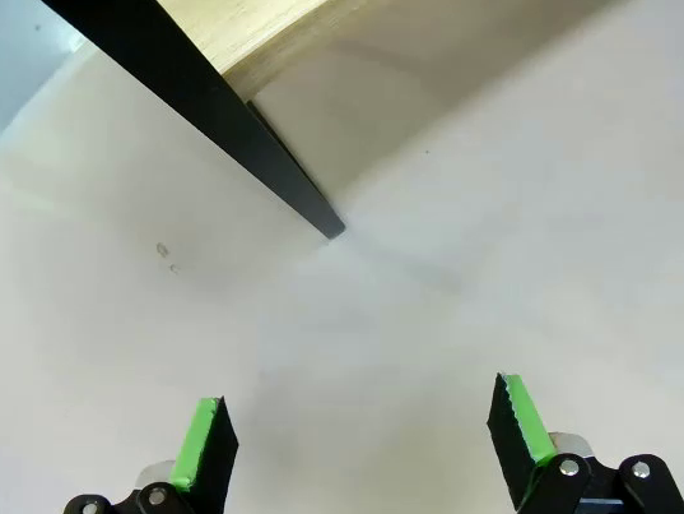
[request] What's the z-distance of the point at 562,221 from the camera? Use a full sentence.
[reply] From the viewpoint of this photo, the point at 562,221 is 9.0 inches away.
[request] What's the distance from my viewpoint to the point at 580,310? Use a full sentence.
[reply] In this image, the depth of the point at 580,310 is roughly 8.8 inches.
[request] Compute the depth of the point at 245,283 in camera coordinates. Use a full sentence.
[reply] The point at 245,283 lies at roughly 9.8 inches from the camera.
